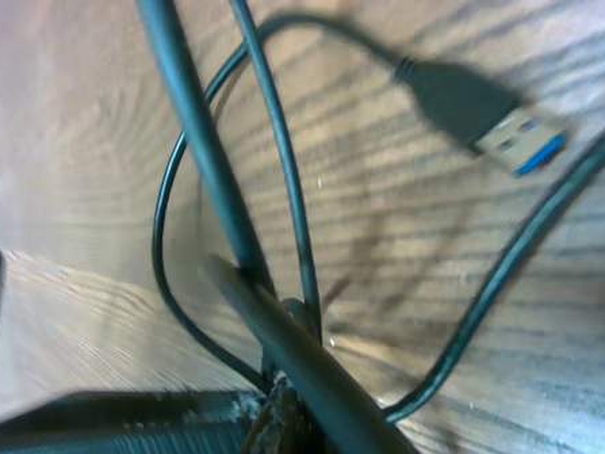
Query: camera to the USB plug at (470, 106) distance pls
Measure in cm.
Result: 11.3
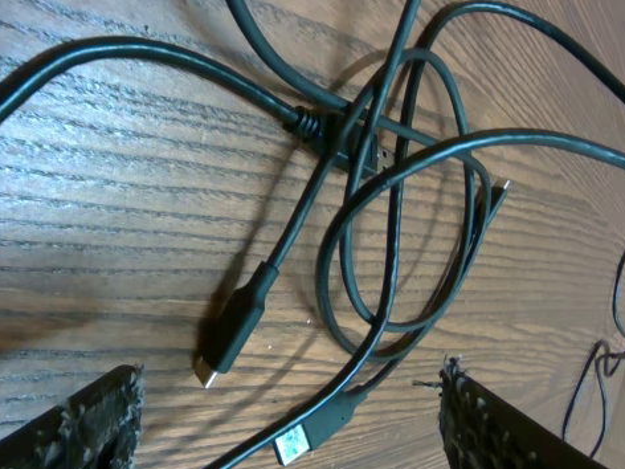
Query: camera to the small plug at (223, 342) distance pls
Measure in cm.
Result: 12.8
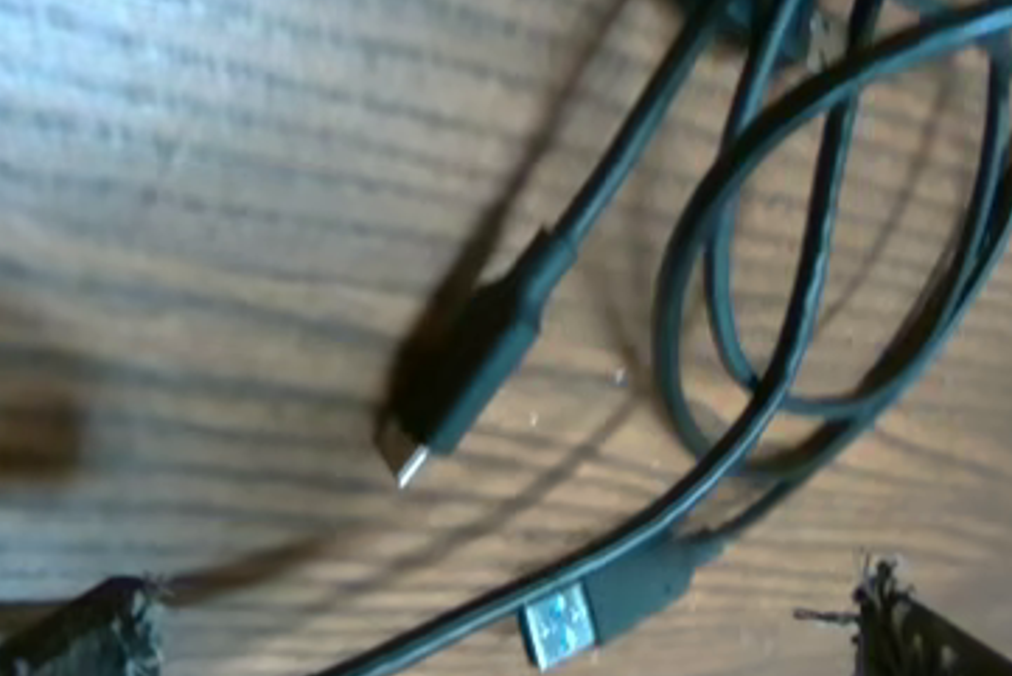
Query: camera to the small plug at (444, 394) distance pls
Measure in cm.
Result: 12.9
